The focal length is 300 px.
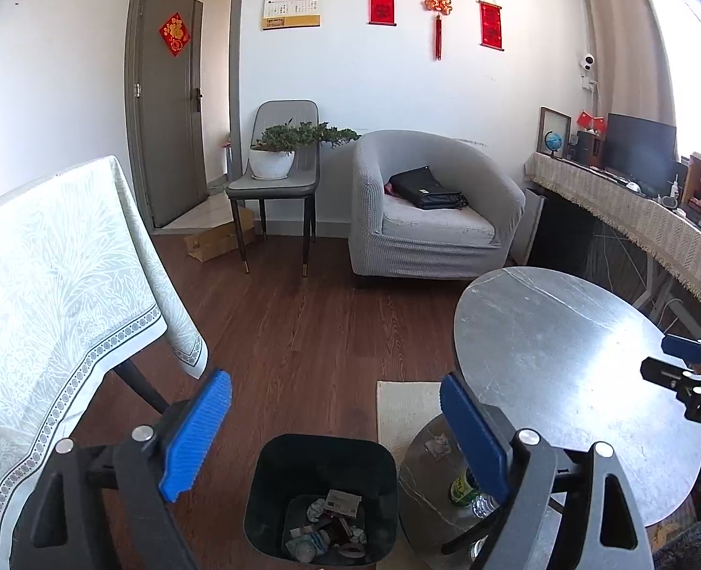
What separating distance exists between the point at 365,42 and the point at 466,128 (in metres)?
0.730

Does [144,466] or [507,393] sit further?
[507,393]

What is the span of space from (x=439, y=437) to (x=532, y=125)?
5.775 feet

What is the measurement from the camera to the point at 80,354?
272 millimetres

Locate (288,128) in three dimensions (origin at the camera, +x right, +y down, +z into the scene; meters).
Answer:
(-0.266, -0.695, 1.189)

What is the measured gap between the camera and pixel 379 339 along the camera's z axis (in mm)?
1086

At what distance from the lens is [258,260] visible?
154.9cm

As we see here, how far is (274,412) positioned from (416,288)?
2.840ft

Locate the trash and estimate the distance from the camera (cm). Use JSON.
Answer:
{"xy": [330, 525], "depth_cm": 48.6}

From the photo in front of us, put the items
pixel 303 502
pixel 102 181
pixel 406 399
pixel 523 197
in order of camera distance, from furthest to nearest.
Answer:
pixel 523 197
pixel 406 399
pixel 303 502
pixel 102 181

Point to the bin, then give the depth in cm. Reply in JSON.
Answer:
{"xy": [319, 491], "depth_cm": 57.5}

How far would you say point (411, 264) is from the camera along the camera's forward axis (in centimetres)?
120.4

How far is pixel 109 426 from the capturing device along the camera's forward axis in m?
0.629

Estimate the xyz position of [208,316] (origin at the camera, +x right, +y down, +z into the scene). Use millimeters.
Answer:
(-577, 129, 1128)

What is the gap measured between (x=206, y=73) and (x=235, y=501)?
3049mm

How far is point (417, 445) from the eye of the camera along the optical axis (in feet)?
1.931

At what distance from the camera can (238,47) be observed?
48.08 inches

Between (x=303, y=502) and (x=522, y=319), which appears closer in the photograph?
(x=522, y=319)

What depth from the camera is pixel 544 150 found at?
1.421 meters
